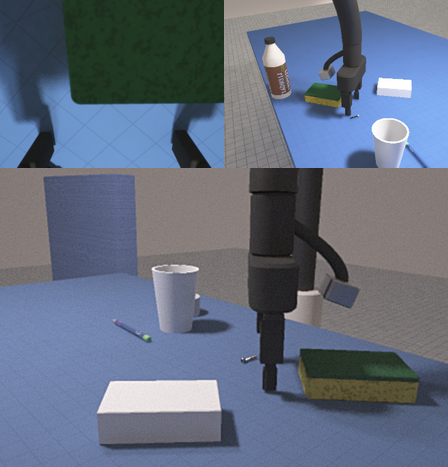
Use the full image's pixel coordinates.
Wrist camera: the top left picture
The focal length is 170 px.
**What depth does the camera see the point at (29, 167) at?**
I'd say 3.1 inches.

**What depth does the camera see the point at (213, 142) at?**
I'd say 4.2 inches.

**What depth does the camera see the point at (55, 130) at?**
I'd say 4.1 inches.

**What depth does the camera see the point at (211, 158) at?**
I'd say 4.4 inches.

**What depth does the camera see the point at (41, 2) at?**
I'd say 3.2 inches.

